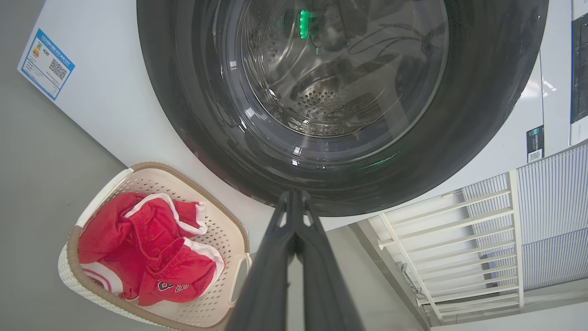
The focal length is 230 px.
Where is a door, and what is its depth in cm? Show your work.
Location: (184, 115)
Edge pixels: (162, 108), (513, 108)
Size in the image = 513 - 162 = 351 px
True size ≈ 50.5 cm
Depth = focal length × true size / size in the image = 230 × 50.5 / 351 = 33.1 cm
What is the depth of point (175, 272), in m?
0.402
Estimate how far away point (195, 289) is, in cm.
43.2
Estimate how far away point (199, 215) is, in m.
0.486
